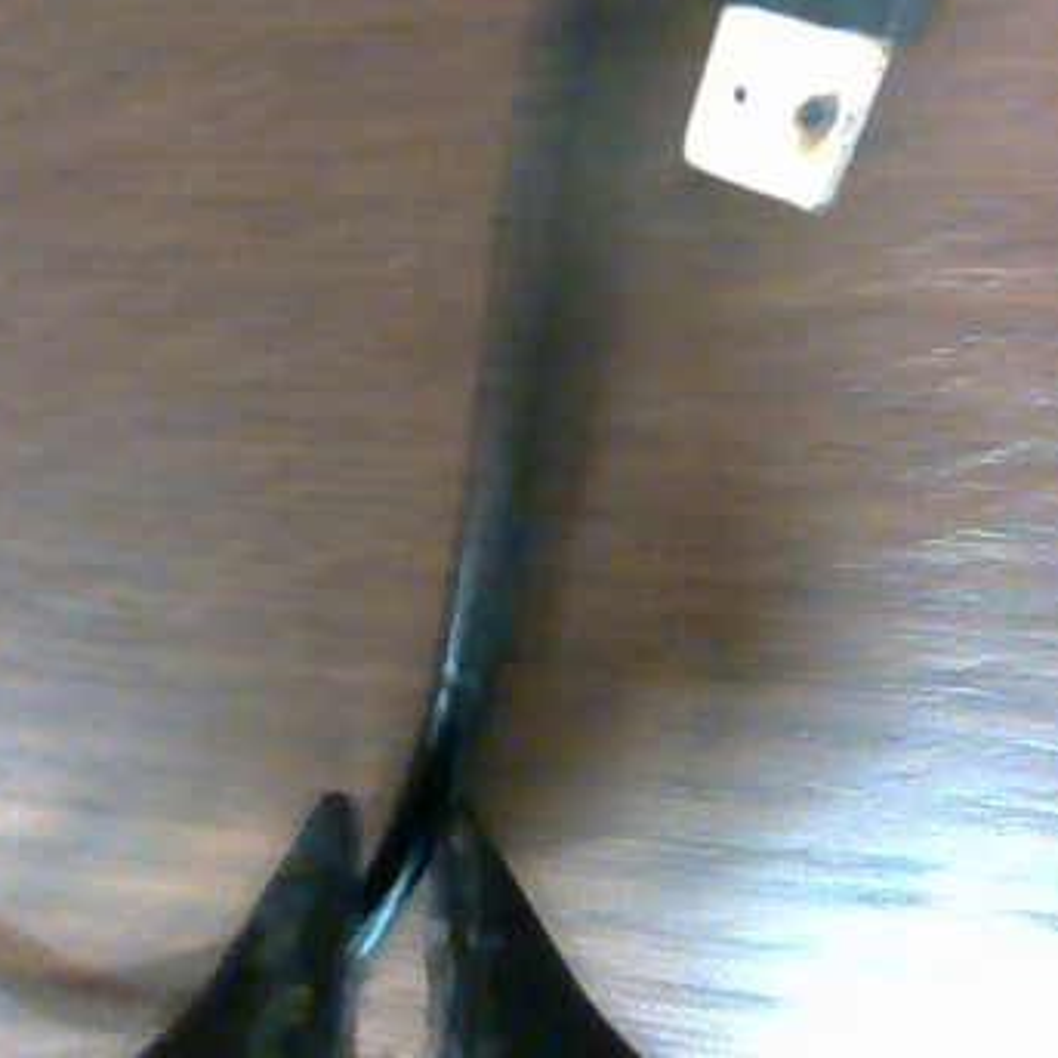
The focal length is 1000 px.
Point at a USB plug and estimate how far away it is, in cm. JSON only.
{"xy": [822, 4], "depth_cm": 8.4}
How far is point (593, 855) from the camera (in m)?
0.101
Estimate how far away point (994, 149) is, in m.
0.083
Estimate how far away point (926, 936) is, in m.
0.095
